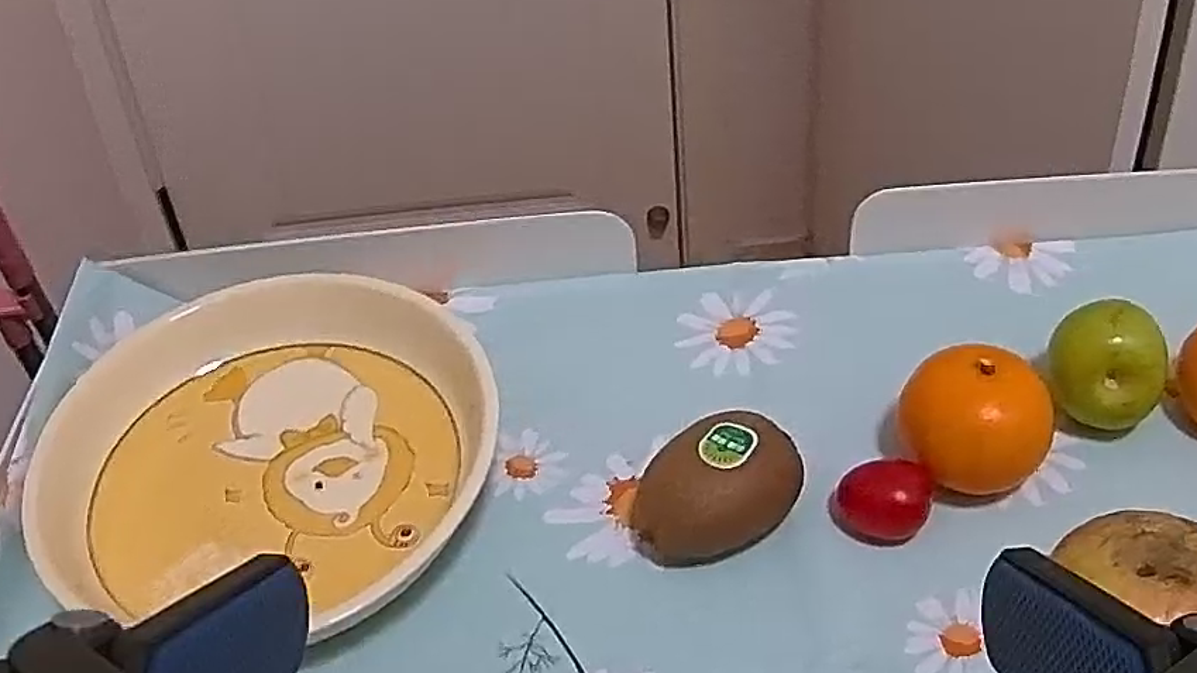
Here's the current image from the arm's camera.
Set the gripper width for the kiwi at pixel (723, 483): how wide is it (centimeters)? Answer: 6
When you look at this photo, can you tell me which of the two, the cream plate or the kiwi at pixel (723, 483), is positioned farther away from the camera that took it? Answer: cream plate
